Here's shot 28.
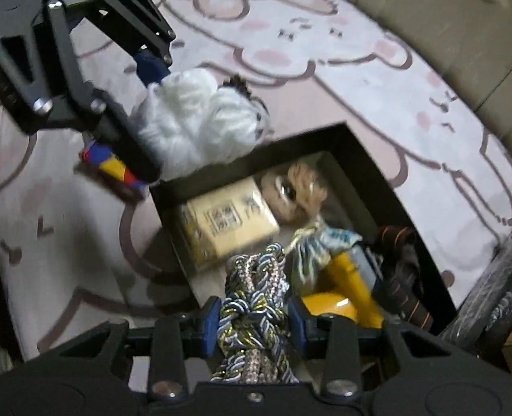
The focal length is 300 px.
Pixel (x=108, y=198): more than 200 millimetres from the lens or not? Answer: Yes.
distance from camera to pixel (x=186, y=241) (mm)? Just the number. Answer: 233
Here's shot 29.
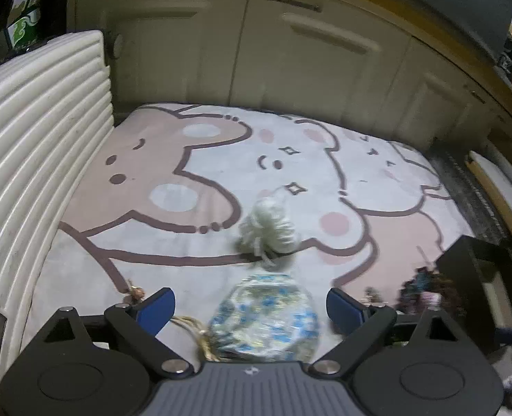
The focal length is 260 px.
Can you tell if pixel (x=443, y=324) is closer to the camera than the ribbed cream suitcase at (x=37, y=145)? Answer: Yes.
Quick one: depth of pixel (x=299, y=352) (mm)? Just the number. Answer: 186
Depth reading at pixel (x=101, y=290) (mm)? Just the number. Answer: 211
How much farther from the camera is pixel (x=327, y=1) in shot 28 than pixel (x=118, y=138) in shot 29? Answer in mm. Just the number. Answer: 118
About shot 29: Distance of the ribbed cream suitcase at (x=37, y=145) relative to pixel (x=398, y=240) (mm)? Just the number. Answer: 494
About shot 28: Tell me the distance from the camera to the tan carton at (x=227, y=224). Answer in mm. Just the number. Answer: 236
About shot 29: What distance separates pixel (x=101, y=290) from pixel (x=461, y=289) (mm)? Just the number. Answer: 445
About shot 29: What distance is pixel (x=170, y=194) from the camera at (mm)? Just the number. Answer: 316
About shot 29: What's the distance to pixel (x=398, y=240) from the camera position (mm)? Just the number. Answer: 341
